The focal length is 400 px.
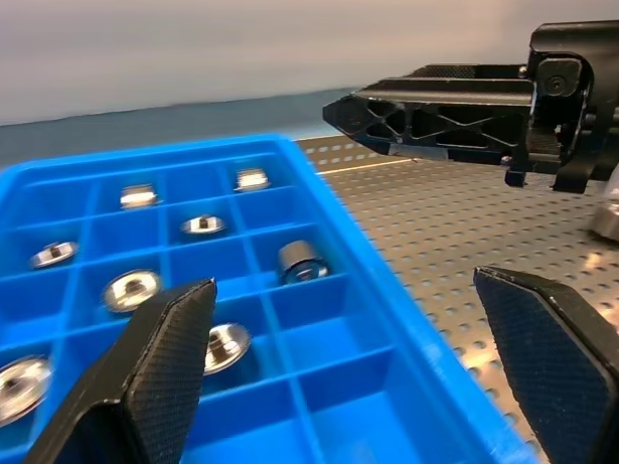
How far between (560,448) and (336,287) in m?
0.161

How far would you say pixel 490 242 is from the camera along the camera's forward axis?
360 mm

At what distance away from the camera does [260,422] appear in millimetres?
185

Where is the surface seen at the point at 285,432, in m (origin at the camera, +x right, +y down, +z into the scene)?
(-0.011, 0.095, 0.188)

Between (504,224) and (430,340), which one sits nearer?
(430,340)

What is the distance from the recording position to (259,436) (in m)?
0.186

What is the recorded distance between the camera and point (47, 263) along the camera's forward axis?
234 millimetres

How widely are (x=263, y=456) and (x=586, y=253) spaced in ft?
1.082

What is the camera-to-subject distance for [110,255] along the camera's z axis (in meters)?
0.259

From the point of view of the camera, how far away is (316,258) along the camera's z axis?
0.246 meters

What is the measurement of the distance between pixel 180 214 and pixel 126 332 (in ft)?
0.667

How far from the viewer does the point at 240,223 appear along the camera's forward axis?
0.274 m

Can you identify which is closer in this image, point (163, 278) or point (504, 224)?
point (163, 278)

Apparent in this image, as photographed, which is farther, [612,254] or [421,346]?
[612,254]

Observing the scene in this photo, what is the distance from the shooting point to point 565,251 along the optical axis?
35.3 centimetres

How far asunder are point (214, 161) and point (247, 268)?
0.096 metres

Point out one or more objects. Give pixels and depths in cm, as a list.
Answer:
- steel tray [459, 228]: 37.4 cm

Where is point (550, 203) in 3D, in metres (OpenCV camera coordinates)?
(0.256, -0.030, 0.421)
